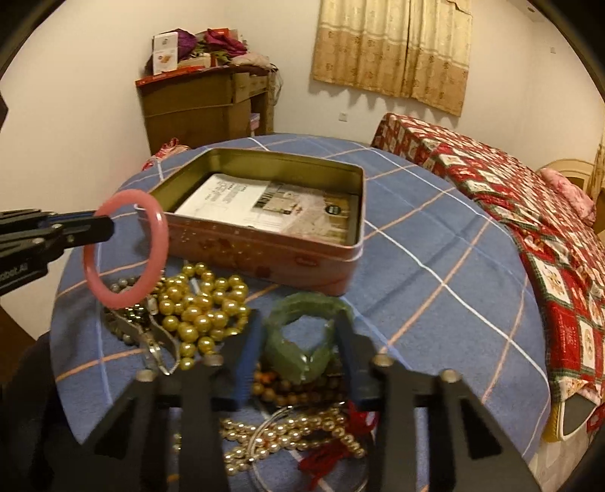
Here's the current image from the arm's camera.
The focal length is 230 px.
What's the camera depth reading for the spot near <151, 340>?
0.125 metres
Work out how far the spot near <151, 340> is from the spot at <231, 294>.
0.067 metres
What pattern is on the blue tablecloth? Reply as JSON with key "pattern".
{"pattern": "plaid lines"}
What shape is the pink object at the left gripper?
A ring
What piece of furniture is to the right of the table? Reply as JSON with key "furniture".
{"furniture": "bed"}
